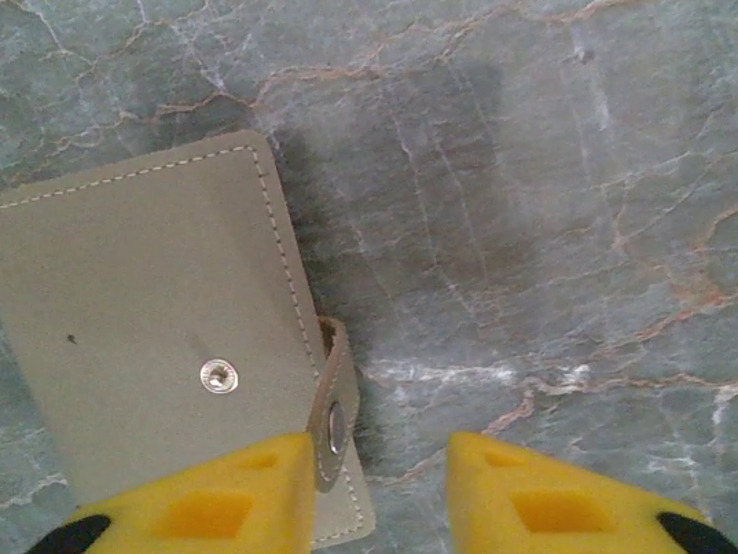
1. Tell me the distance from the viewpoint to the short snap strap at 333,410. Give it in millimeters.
Roughly 111 mm.
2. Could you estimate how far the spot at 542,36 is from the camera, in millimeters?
Roughly 115 mm.
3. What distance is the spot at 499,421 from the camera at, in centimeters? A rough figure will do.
Roughly 14 cm.
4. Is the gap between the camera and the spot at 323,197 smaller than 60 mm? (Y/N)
N.
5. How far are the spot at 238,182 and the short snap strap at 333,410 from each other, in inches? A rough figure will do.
Roughly 2 in.
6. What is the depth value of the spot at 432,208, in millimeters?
Roughly 129 mm.
